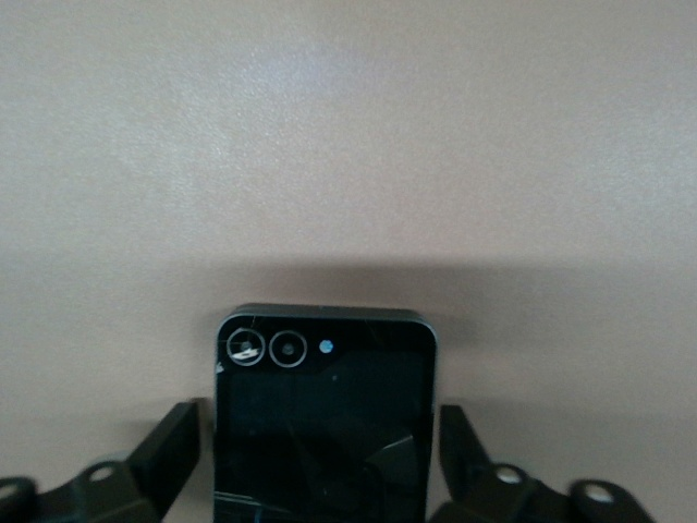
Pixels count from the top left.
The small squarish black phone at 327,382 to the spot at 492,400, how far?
6.4 centimeters

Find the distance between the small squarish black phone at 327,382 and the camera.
13.6 centimeters

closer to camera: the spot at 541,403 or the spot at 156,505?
the spot at 156,505

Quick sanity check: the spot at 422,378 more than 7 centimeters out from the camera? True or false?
true

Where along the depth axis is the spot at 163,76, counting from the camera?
14.0 centimeters

